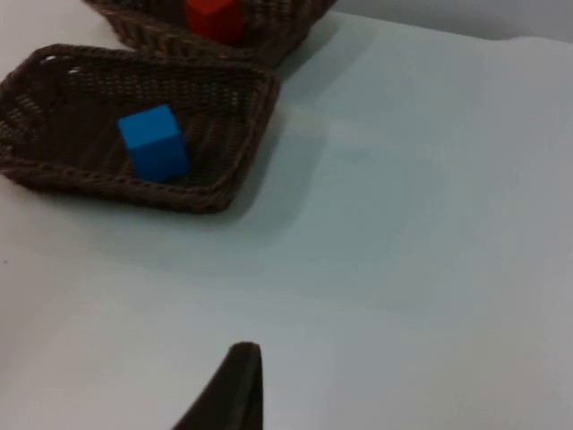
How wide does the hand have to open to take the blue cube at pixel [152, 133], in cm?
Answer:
approx. 5.1 centimetres
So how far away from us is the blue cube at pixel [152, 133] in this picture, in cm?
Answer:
approx. 51.5 centimetres
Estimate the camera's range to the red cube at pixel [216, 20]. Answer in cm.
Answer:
approx. 65.7 centimetres
